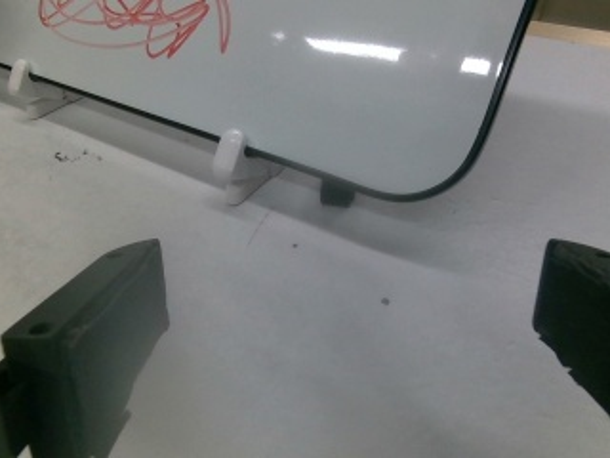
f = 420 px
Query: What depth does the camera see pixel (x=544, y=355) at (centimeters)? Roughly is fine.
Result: 14 cm
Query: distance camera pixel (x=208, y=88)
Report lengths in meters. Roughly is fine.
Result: 0.20 m
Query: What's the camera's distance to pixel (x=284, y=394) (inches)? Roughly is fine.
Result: 5 in
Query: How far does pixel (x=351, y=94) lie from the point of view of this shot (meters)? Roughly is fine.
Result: 0.17 m
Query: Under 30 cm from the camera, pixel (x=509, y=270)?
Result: yes
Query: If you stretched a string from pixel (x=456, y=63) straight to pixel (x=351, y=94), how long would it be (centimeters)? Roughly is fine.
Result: 4 cm
